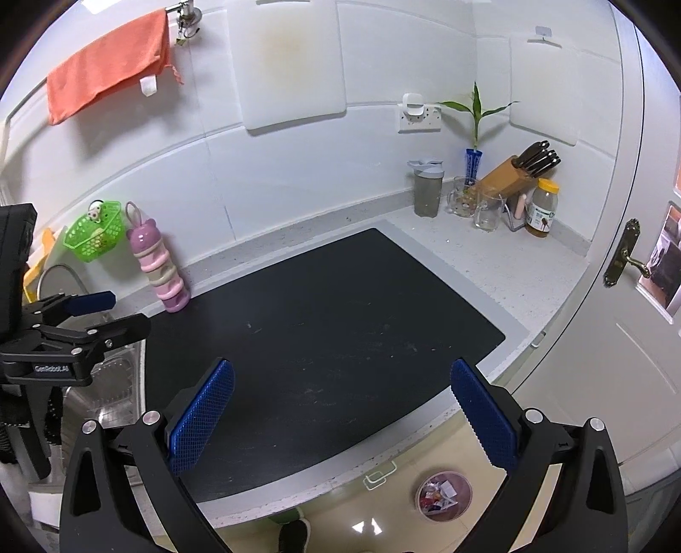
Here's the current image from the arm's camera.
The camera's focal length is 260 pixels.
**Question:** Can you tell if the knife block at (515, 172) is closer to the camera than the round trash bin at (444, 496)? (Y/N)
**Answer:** Y

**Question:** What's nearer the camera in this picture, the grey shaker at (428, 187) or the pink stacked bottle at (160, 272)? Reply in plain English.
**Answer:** Weighing the grey shaker at (428, 187) against the pink stacked bottle at (160, 272) for camera distance, the nearer is the pink stacked bottle.

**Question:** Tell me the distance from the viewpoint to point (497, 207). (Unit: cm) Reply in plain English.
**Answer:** From the viewpoint of this photo, point (497, 207) is 62.6 cm away.

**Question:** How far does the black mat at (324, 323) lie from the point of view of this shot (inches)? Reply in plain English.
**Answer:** The black mat at (324, 323) appears at a camera distance of 18.4 in.

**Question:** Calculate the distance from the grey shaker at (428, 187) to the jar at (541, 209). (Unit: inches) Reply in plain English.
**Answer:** Going straight from the grey shaker at (428, 187) to the jar at (541, 209) covers 13.8 in.

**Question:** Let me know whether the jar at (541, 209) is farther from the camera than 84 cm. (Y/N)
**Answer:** N

